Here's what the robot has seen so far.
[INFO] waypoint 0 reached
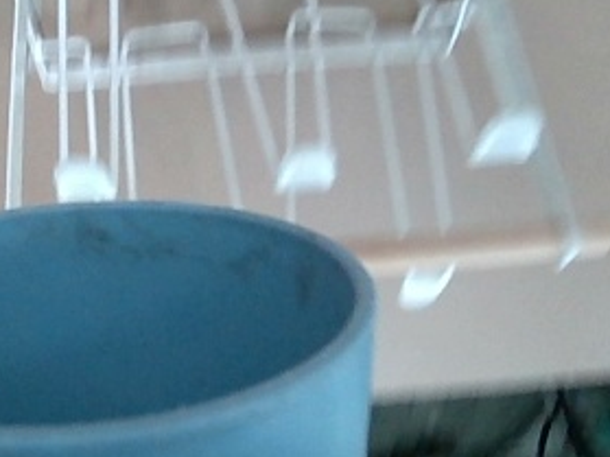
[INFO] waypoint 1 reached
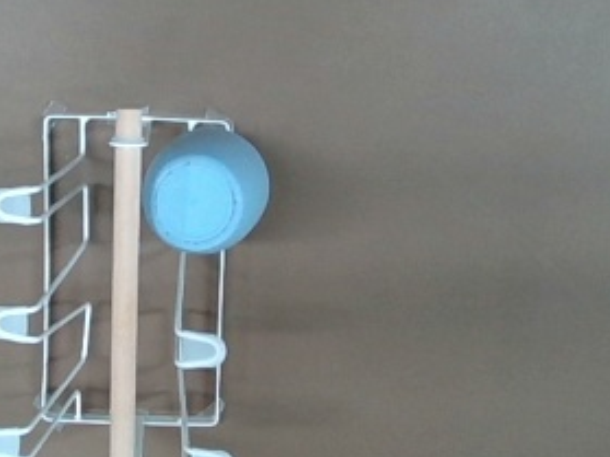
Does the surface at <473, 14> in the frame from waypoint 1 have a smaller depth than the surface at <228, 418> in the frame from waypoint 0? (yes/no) No
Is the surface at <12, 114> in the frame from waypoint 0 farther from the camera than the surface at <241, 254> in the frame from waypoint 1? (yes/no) No
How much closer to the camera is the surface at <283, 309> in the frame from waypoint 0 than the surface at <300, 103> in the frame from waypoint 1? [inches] 18 inches
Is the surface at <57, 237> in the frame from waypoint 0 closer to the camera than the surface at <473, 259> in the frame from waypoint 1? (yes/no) Yes
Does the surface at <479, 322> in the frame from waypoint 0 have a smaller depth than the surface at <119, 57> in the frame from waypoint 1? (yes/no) No
